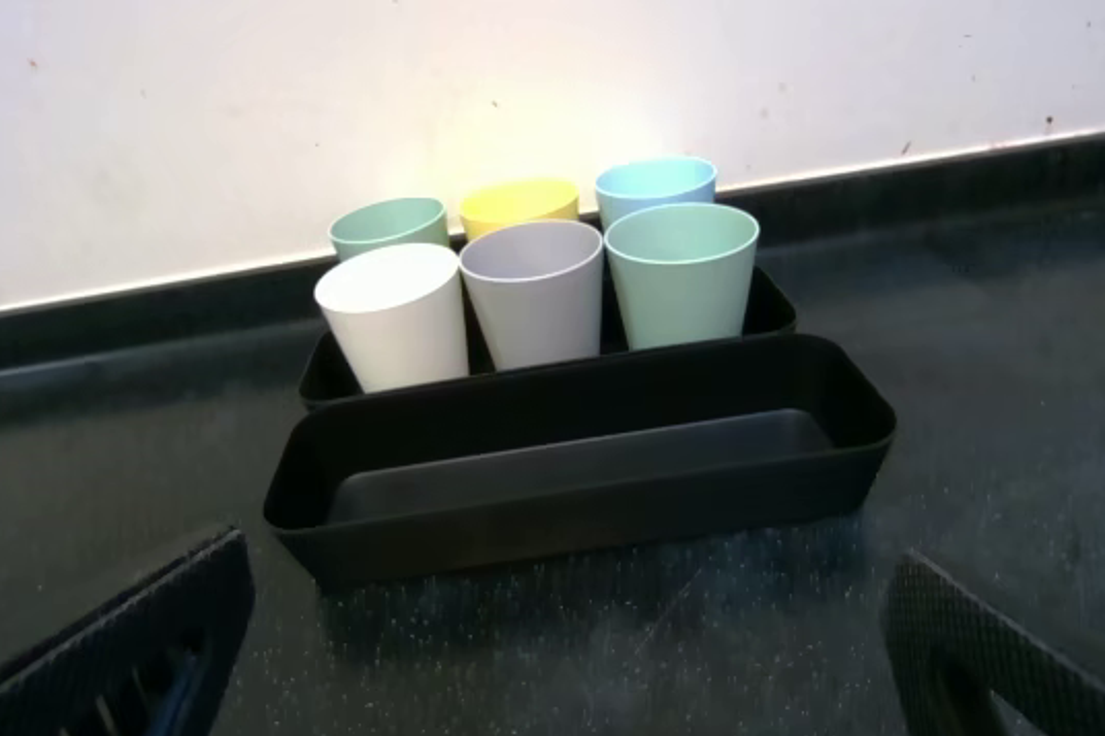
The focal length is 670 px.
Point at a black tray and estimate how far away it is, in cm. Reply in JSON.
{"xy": [504, 506], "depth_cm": 30.7}
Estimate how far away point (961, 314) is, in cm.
46.9
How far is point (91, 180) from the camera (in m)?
0.573
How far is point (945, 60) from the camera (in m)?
0.567
